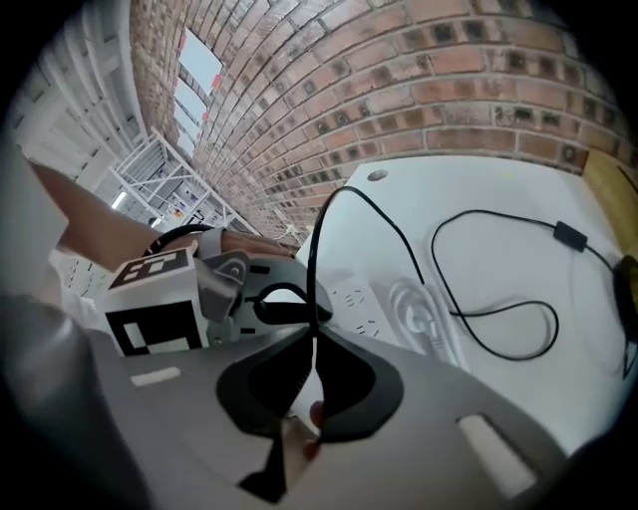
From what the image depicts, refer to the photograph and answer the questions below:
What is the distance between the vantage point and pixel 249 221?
173.8 cm

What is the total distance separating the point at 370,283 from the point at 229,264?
182 mm

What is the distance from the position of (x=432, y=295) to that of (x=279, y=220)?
1228 millimetres

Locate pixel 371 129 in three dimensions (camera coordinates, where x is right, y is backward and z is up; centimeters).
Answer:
(15.1, -34.1, 34.6)

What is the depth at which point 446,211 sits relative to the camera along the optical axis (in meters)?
0.205

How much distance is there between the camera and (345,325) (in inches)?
6.37

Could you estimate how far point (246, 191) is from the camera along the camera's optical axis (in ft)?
3.577

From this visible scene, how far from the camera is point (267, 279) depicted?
0.121 metres

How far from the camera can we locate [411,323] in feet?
0.422

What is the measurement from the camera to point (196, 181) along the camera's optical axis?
4.792 ft

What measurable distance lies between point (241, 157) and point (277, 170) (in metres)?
0.278

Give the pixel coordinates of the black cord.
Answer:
[312,285]

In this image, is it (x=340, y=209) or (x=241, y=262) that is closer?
(x=241, y=262)

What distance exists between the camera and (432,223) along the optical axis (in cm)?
20.9

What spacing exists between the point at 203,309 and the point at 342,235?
0.261 metres

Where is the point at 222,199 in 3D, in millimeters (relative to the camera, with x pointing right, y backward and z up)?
(-1103, -1533, 621)

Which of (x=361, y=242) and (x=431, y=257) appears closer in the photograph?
(x=431, y=257)

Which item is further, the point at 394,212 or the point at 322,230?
the point at 322,230
